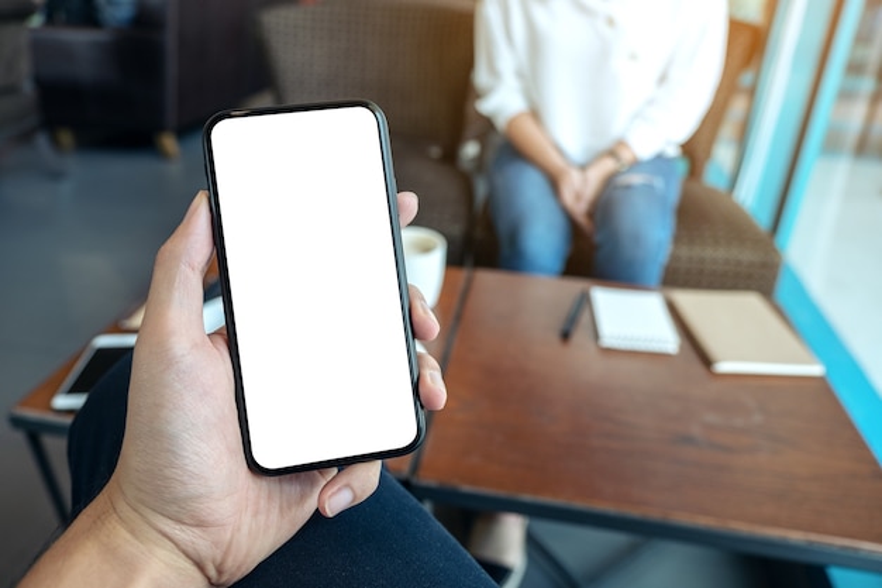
Which is more close to camera, the surface at column 447, row 473 or the white coffee cup at column 424, row 260?

The surface at column 447, row 473

How far away from the viewer does the brown notebook at column 743, row 333 sit? Give it in inches.

40.0 in

How far back from the lens is the surface at column 190, row 461? Give it in inches.

25.1 in

